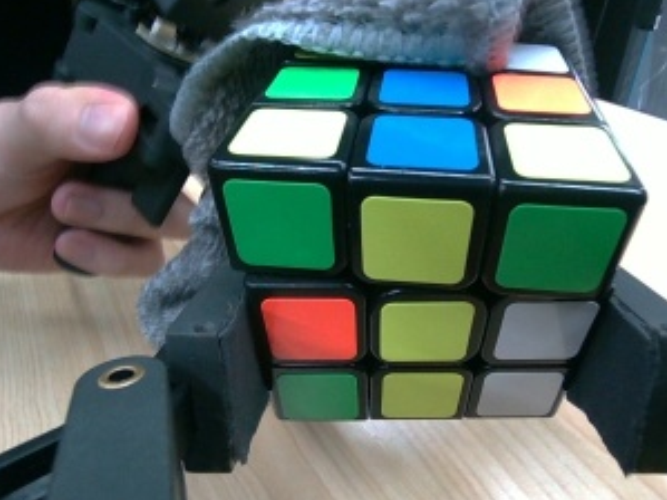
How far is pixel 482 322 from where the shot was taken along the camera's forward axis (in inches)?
2.96

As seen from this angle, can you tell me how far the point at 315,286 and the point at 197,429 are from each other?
2.6cm

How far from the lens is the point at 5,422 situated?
0.23 m

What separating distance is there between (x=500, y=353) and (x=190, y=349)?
0.161 feet

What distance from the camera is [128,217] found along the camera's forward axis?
0.19 meters

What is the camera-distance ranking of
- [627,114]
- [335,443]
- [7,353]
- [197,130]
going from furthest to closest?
[627,114] → [7,353] → [335,443] → [197,130]

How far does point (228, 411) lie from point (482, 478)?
15.8 cm

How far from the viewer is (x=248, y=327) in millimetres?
78

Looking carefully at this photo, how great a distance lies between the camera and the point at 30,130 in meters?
0.16

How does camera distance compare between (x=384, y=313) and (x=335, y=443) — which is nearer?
(x=384, y=313)

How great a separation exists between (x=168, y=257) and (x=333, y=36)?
0.879 ft

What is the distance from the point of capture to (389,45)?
91 mm

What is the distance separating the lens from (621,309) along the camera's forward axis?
7.0 cm

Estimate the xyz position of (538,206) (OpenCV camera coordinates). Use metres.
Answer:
(0.026, -0.006, 0.060)

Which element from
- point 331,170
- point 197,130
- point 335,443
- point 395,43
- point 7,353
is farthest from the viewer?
point 7,353

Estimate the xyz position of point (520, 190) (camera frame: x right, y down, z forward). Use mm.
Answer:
(24, -7, 59)

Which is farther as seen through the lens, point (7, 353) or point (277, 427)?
point (7, 353)

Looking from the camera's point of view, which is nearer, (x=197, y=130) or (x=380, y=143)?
(x=380, y=143)

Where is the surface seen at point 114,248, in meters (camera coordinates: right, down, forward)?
(-0.090, 0.000, 0.208)

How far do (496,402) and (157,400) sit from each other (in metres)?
0.06

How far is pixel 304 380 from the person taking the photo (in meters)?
0.09

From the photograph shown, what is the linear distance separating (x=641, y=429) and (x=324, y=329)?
49 millimetres

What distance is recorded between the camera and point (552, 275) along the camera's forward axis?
0.220 ft
